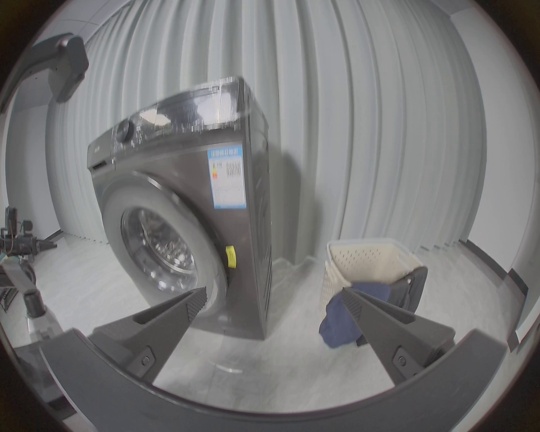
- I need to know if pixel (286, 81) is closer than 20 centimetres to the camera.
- no
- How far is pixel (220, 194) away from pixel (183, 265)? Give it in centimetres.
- The distance is about 35.4 centimetres.
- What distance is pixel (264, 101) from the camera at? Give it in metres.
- Estimated at 0.618 metres.
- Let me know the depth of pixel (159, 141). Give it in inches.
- Estimated at 9.1 inches.
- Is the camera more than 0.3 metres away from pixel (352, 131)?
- yes
